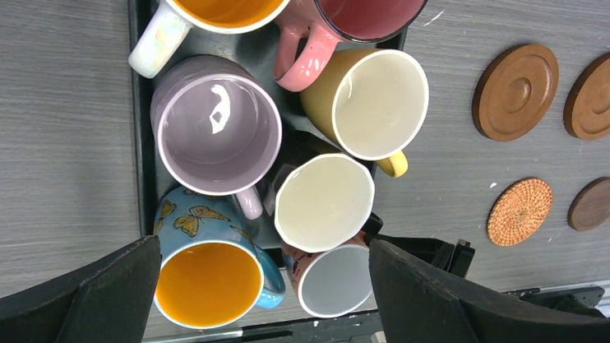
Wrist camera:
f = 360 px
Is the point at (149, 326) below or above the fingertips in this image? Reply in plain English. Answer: The point at (149, 326) appears below the fingertips in the image.
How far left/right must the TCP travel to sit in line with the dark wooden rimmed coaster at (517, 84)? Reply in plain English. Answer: To be in line with the dark wooden rimmed coaster at (517, 84), the fingertips should slide 28.9 centimetres right.
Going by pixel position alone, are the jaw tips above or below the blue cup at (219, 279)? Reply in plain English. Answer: The jaw tips appear above the blue cup at (219, 279) in the picture.
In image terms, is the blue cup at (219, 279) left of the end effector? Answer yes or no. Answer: Yes
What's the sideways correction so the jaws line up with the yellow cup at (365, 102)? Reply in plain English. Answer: Seen from the wrist camera, the yellow cup at (365, 102) is offset from the fingertips by 8.5 centimetres right.
